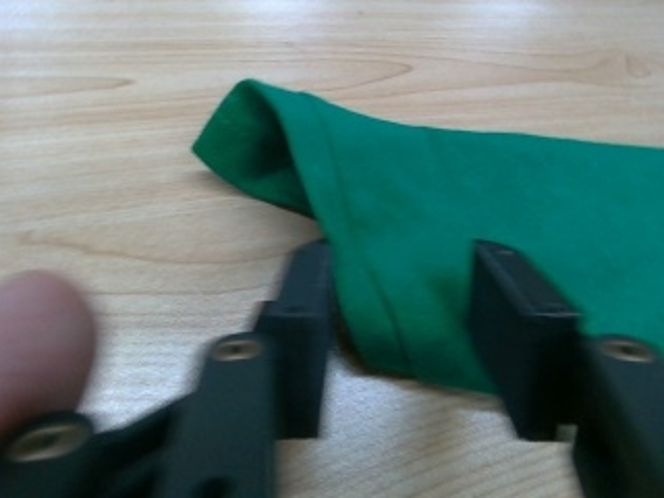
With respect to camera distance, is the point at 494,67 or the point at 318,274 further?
the point at 494,67

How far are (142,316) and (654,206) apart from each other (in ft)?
0.48

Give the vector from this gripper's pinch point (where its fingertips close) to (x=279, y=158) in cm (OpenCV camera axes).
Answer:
(-3.2, -3.2, 1.3)

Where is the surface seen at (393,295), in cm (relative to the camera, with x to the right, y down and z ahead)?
(1.3, 1.0, 9.7)

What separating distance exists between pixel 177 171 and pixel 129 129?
23mm

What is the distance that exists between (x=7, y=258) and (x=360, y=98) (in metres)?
0.11

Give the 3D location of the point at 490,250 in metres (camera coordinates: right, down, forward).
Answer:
(0.032, 0.000, 0.089)

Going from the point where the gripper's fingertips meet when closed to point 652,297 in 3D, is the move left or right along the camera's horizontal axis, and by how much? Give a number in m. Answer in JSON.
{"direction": "right", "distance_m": 0.061}

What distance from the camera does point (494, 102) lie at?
0.17 metres

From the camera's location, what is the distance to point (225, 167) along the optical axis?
0.13 metres

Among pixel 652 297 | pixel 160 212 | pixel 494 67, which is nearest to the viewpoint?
pixel 652 297

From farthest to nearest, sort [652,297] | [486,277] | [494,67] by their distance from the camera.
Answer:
1. [494,67]
2. [652,297]
3. [486,277]

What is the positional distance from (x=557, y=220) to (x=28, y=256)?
137 mm

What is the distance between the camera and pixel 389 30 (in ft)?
0.60

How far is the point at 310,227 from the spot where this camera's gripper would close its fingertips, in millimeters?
28

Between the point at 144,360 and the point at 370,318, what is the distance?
0.177 ft

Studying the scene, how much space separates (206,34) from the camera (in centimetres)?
16.9

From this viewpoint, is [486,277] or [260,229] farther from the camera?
[260,229]

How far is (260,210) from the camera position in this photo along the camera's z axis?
5.14 inches

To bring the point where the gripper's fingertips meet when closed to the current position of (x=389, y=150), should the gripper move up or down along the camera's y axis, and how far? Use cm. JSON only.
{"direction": "up", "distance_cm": 3.5}

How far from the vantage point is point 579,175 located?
0.427 feet

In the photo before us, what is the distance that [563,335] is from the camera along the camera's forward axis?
0.222 ft

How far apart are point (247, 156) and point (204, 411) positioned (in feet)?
0.29

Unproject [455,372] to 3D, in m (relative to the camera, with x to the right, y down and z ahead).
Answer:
(0.026, 0.026, 0.092)

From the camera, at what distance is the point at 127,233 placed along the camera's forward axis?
4.85 inches

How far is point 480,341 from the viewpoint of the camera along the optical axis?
0.09m
